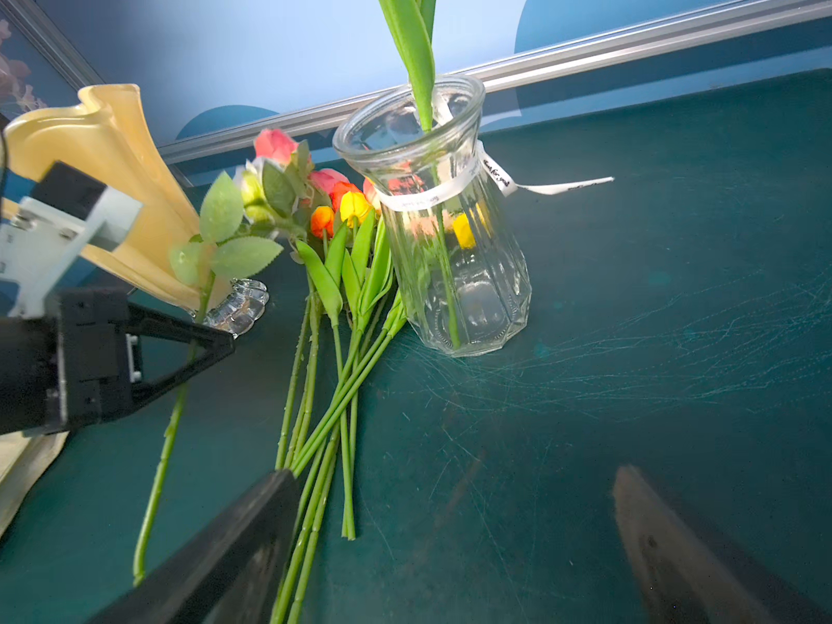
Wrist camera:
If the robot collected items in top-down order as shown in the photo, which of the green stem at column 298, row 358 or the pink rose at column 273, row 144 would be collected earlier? the pink rose
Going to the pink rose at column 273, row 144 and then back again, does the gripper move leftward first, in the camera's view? yes
